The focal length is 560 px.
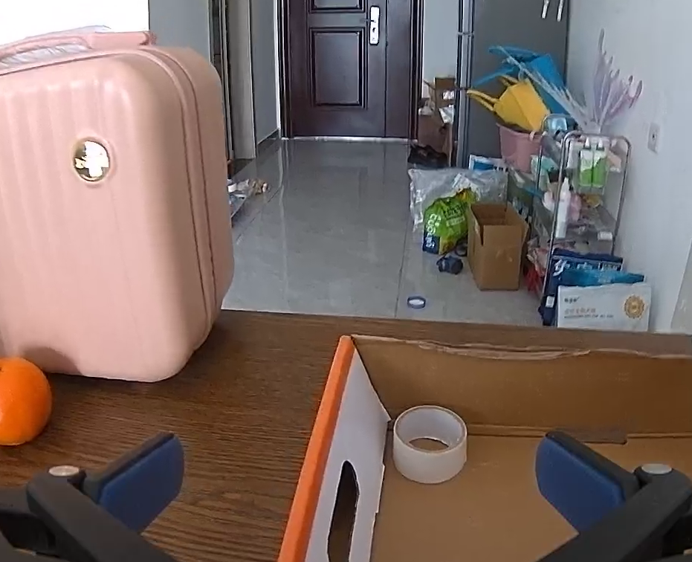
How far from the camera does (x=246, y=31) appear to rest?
3.59 m

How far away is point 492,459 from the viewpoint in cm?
32.9

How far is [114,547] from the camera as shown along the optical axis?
0.07 meters

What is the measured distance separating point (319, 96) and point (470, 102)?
6.844ft

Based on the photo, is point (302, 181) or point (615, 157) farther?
point (302, 181)

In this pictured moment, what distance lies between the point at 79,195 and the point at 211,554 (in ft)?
0.75

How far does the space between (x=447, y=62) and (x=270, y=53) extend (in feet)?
4.69

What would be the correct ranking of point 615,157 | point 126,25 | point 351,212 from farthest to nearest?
point 351,212 > point 126,25 > point 615,157

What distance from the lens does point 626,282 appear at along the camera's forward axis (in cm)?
158.7

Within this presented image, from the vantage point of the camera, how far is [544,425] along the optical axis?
0.34 meters

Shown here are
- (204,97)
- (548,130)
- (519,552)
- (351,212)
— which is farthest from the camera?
(351,212)

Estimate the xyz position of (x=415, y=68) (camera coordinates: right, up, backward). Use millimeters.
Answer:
(556, 1740, -4303)

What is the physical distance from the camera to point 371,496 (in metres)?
0.29

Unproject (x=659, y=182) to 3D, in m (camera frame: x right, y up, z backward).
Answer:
(0.961, 0.311, -1.500)

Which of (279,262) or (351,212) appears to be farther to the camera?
(351,212)

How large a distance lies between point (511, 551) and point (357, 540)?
0.284ft

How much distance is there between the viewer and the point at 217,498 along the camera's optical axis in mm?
303

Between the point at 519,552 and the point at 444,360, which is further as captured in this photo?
the point at 444,360

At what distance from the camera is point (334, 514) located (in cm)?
23.7

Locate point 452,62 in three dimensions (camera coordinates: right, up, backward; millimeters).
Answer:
(852, 1785, -4225)

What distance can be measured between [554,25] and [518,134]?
73.0 cm

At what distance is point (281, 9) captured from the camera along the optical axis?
13.824 feet

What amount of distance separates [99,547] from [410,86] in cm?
464.3
